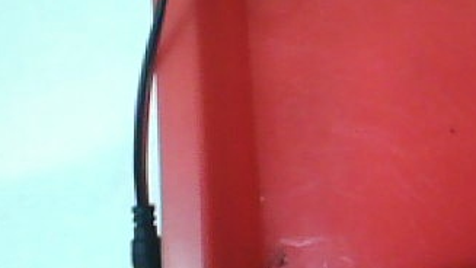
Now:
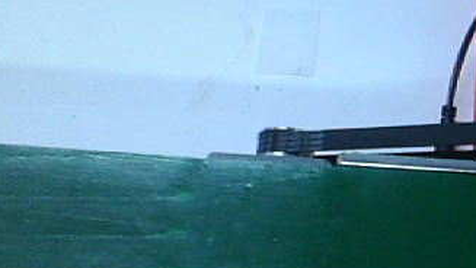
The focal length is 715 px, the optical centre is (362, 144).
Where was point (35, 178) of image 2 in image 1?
out of view
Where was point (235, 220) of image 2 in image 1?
out of view
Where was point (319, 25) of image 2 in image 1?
out of view
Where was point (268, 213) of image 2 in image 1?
out of view
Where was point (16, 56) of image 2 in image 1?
out of view
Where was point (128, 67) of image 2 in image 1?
out of view
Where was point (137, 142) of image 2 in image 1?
out of view
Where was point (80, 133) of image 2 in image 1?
out of view
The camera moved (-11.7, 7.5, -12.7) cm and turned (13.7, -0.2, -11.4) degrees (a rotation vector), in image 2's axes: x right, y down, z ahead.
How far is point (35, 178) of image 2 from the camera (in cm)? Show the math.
Match in image 1: out of view, so can't triangulate
Depth by eye ≈ 26.8 cm
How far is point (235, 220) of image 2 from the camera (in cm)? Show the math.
Match in image 1: out of view, so can't triangulate
Depth by eye ≈ 26.1 cm
